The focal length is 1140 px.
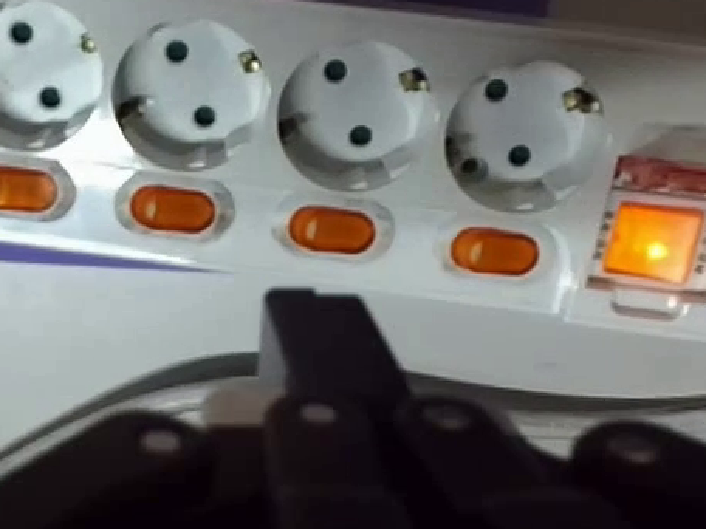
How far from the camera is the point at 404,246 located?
12.03 inches

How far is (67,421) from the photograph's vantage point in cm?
35.3

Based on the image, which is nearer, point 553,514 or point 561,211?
point 553,514

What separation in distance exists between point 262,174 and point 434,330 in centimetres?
8.9

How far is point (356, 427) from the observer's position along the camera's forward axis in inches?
5.09

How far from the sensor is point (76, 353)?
1.136 ft

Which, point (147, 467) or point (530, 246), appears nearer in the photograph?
point (147, 467)

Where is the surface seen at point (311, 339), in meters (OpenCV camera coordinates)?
(-0.006, 0.010, 0.153)

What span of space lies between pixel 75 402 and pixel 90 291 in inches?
1.51

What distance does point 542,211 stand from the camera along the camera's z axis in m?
0.30

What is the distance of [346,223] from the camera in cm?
30.0

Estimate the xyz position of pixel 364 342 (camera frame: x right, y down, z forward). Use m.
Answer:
(0.001, 0.010, 0.154)

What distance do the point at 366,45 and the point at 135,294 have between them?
10.5cm

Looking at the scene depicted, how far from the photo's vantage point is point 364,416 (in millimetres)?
133

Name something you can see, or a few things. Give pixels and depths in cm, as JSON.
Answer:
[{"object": "square orange switch", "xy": [655, 242], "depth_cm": 31.0}]

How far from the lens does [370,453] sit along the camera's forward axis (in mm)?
124

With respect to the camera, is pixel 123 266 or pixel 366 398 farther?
pixel 123 266

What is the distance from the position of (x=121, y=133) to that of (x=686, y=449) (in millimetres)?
187
